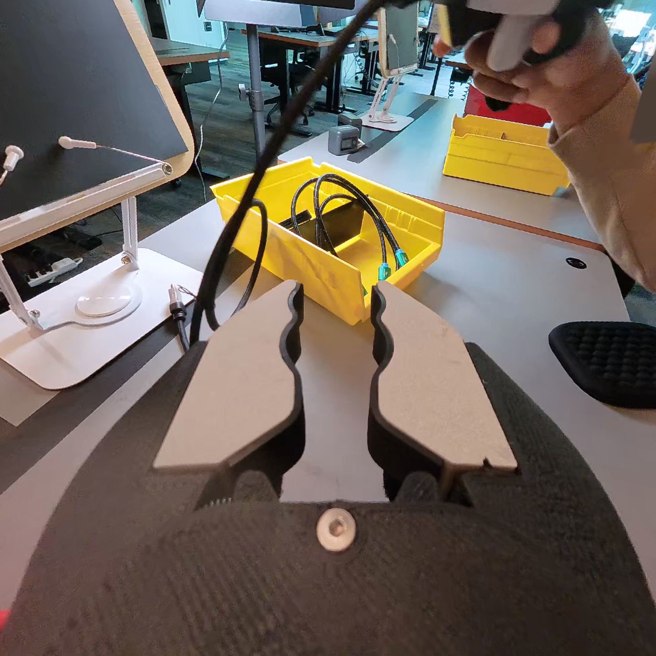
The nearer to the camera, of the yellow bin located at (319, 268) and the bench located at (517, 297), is the yellow bin.
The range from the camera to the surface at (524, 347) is 42.8 cm.
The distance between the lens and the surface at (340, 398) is 36.3 cm.
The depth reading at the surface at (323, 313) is 45.2 cm.
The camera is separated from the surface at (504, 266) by 55.4 cm.
